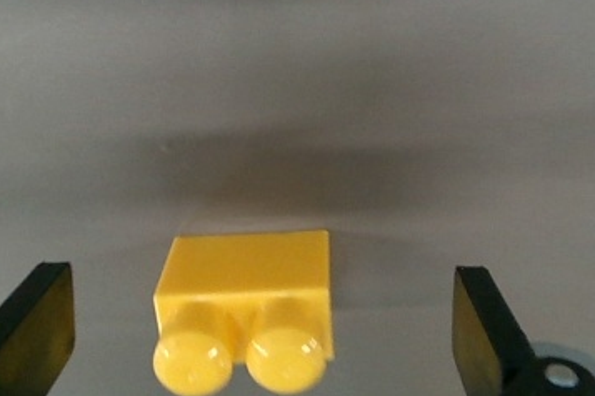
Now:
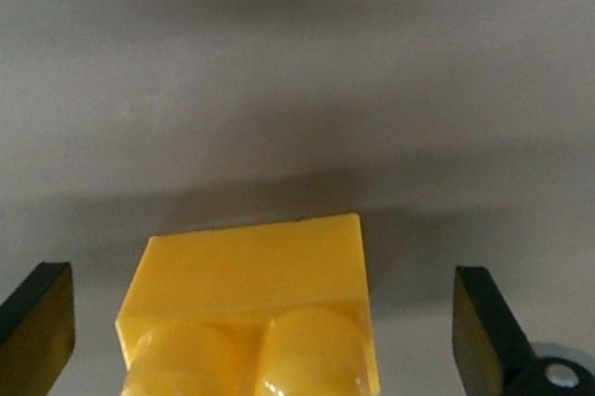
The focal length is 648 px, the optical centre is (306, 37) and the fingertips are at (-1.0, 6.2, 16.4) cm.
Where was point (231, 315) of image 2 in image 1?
[234, 297]
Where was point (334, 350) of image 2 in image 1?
[304, 325]
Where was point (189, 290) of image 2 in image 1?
[204, 278]
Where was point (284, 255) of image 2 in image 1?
[273, 257]
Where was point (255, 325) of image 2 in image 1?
[251, 304]
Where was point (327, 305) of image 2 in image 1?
[301, 293]
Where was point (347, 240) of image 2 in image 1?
[318, 249]
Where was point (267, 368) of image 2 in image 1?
[257, 335]
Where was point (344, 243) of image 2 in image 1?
[316, 252]
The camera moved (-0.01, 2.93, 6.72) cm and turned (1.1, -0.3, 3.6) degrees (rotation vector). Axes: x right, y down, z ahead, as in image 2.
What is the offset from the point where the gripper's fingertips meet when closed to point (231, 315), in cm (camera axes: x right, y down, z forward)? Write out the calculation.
In image 1: (234, 297)
Lens distortion: small
With the camera's turn undone = (234, 297) rotated by (-1.1, 0.3, -3.6) degrees = (254, 315)
Parallax in x = 254 - 231 = 23 px
Pixels from centre = 254 - 306 = -52 px
Depth = (focal length × move right - pixels from centre × move ahead) / parallax = (648 × (-0.01) - (-52) × 6.72) / 23 = (-6.48 - (-349.44)) / 23 = 342.96 / 23 = 14.9 cm
Right of the camera = (x - centre x) × depth / focal length = (231 - 306) × 14.9 / 648 = -1.7 cm
Down from the camera = (y - centre y) × depth / focal length = (315 - 37) × 14.9 / 648 = 6.4 cm
Offset = (right, down, depth) - fingertips = (-1.7, 6.4, 14.9) - (-1.0, 6.2, 16.4) = (-0.7, 0.2, -1.5) cm
Between the fingers? yes
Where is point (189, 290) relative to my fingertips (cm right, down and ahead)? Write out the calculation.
In image 1: (204, 278)
Lens distortion: small
With the camera's turn undone = (204, 278) rotated by (-1.1, 0.3, -3.6) degrees = (223, 298)
Parallax in x = 223 - 189 = 34 px
Pixels from centre = 223 - 306 = -83 px
Depth = (focal length × move right - pixels from centre × move ahead) / parallax = (648 × (-0.01) - (-83) × 6.72) / 34 = (-6.48 - (-557.76)) / 34 = 551.28 / 34 = 16.2 cm
Right of the camera = (x - centre x) × depth / focal length = (189 - 306) × 16.2 / 648 = -2.9 cm
Down from the camera = (y - centre y) × depth / focal length = (290 - 37) × 16.2 / 648 = 6.3 cm
Offset = (right, down, depth) - fingertips = (-2.9, 6.3, 16.2) - (-1.0, 6.2, 16.4) = (-1.9, 0.1, -0.2) cm
Between the fingers? yes
